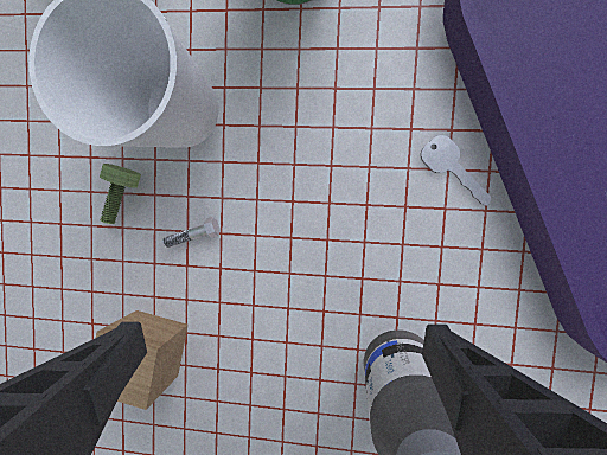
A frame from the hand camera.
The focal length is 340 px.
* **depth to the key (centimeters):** 21.5
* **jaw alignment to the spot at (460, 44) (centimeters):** right: 9.7, up: 10.8
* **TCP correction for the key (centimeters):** right: 9.8, up: 4.0
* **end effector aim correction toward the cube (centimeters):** left: 8.6, down: 7.5
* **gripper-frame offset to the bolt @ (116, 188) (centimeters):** left: 12.4, up: 2.0, forward: 12.6
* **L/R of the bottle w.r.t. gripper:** right
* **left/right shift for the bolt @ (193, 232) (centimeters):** left: 7.1
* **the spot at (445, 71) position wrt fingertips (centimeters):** right: 9.4, up: 9.4, forward: 14.1
